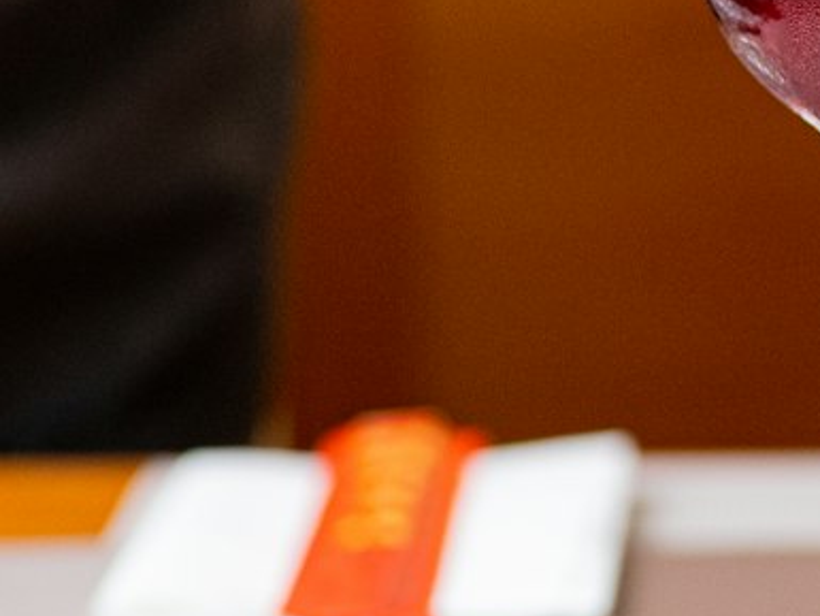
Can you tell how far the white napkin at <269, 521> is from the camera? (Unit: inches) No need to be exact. 40 inches
